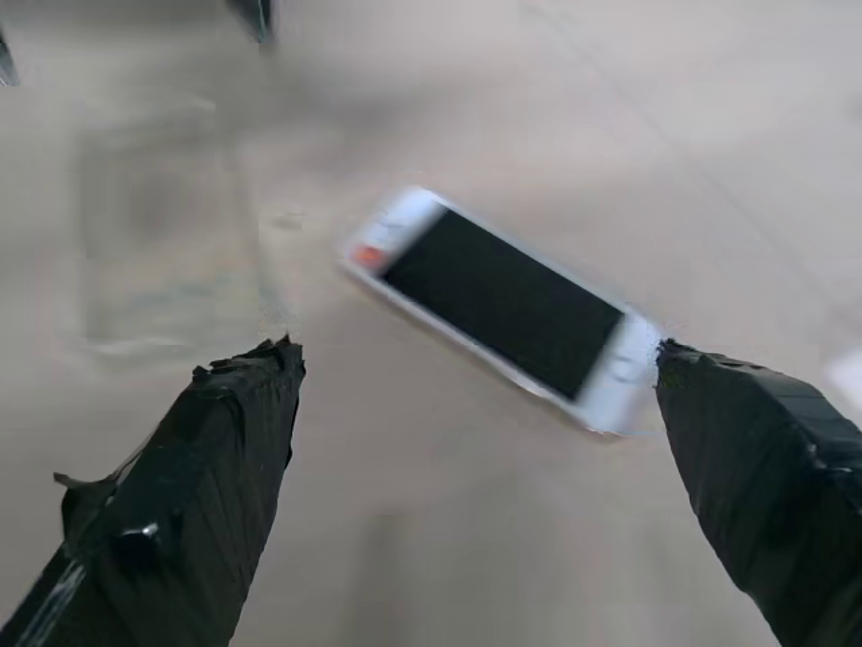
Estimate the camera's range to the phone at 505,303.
7.7 in

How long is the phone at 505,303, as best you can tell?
4.7 in

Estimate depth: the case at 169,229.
7.9 in

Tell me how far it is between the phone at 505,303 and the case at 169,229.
5.1 in

